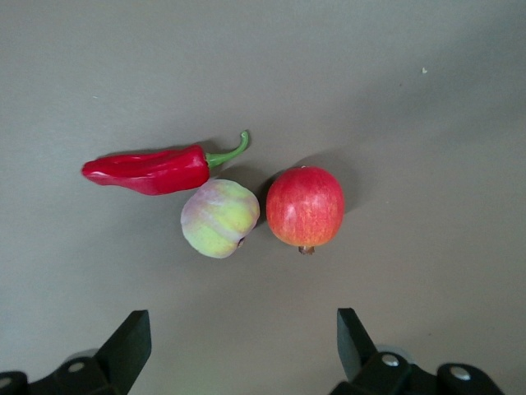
Do you have the chili pepper in sight? Format: JSON
Answer:
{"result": true}
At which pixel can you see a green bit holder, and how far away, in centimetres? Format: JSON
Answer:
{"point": null, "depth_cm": null}
